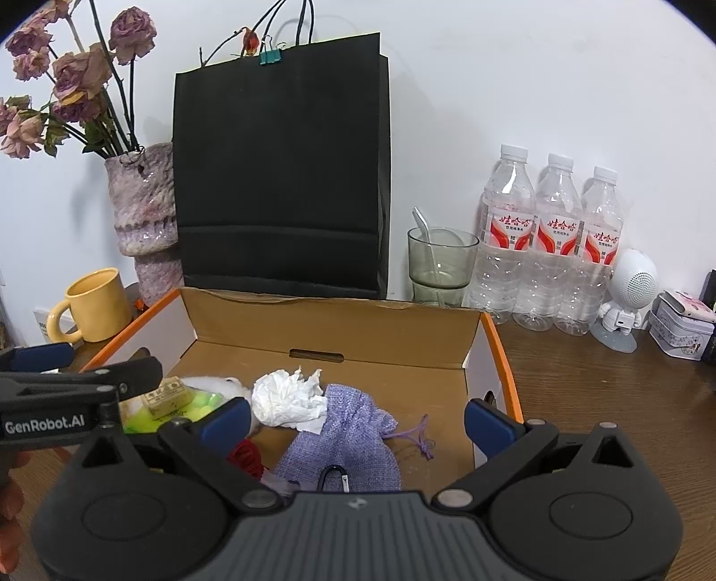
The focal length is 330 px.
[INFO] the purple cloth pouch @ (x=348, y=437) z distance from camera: 23 cm
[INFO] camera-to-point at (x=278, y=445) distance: 25 cm
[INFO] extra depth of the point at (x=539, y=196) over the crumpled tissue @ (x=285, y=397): 9 cm
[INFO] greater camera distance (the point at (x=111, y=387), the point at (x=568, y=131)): the point at (x=568, y=131)
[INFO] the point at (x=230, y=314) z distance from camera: 34 cm
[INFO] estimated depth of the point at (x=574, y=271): 35 cm
